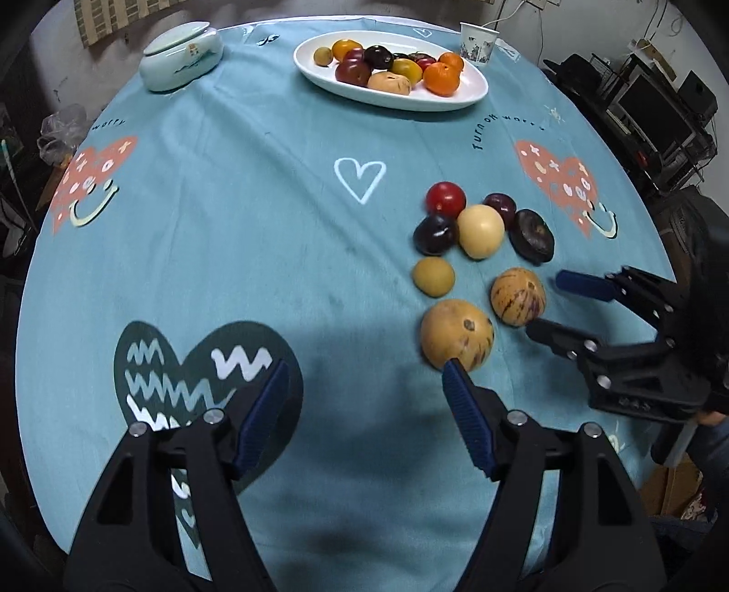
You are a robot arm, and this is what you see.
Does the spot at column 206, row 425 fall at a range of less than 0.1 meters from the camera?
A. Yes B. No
A. Yes
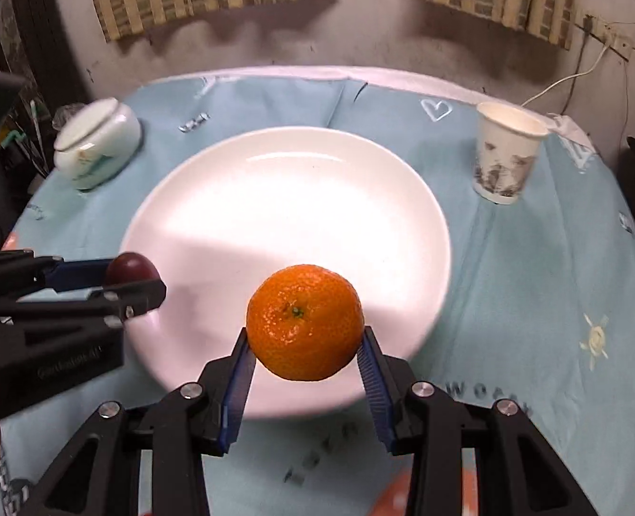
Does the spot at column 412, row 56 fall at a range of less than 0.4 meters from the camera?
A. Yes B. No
B. No
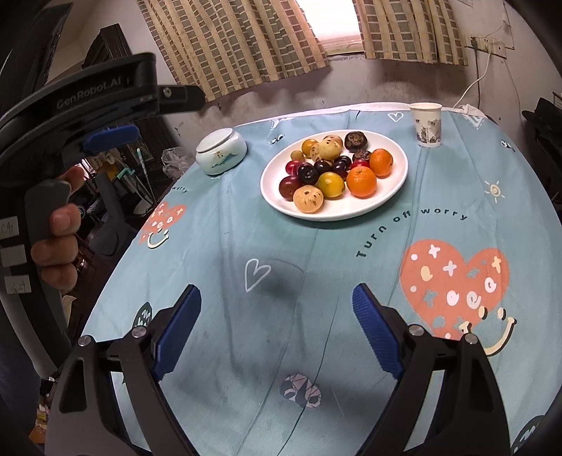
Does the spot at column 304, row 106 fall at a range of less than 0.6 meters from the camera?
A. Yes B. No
B. No
